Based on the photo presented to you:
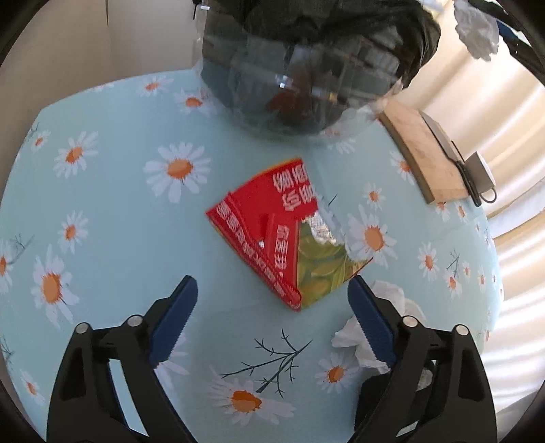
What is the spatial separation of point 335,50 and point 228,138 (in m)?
0.129

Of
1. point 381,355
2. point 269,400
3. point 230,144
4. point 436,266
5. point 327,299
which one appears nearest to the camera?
point 381,355

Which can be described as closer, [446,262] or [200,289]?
[200,289]

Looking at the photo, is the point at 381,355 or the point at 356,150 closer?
the point at 381,355

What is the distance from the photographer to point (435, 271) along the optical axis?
0.206m

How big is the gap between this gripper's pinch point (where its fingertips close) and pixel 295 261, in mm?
27

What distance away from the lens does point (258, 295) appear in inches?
5.61

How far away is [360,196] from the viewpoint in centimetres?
21.0

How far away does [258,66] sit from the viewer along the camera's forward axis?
11.8cm

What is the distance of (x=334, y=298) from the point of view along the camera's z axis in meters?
0.157

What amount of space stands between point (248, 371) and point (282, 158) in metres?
0.186

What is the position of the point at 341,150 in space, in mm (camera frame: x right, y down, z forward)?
(83, -84, 231)

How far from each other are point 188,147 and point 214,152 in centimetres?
2.5

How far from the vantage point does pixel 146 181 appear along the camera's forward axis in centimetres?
15.1

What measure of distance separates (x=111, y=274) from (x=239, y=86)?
173 millimetres

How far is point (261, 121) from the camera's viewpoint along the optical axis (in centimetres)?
17.3

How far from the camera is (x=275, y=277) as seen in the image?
138mm

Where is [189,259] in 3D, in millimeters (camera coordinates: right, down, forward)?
(-58, 27, 139)

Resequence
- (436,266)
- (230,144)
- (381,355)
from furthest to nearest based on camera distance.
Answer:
(436,266) → (230,144) → (381,355)

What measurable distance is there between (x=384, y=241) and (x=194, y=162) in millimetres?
200

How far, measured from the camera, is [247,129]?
0.660ft

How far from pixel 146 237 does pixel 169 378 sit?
0.104m

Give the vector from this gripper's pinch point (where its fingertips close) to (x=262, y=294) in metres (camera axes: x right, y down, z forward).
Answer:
(-0.007, 0.017, 0.013)

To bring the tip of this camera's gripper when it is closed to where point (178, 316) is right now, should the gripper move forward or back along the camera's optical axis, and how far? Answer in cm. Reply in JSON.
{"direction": "back", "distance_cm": 5.1}

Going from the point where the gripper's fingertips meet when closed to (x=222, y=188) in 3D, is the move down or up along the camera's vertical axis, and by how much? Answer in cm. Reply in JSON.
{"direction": "up", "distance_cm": 6.2}

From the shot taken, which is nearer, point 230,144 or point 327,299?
point 327,299

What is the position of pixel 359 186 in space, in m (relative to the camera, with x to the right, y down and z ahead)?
(0.097, -0.038, 0.215)
